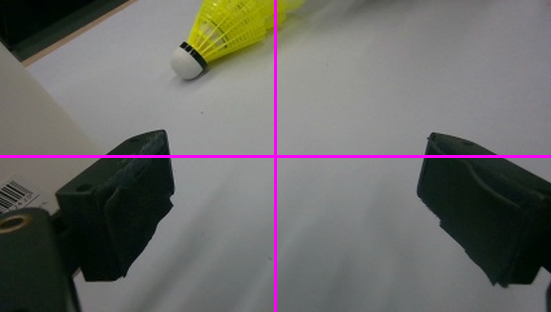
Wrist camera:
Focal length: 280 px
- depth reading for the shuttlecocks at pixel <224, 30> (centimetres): 24
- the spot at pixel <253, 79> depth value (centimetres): 23
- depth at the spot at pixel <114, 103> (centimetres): 25
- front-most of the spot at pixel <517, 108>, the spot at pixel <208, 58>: spot at pixel <517, 108>
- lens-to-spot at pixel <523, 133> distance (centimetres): 15
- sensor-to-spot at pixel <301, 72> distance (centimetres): 23
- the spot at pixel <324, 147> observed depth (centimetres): 17
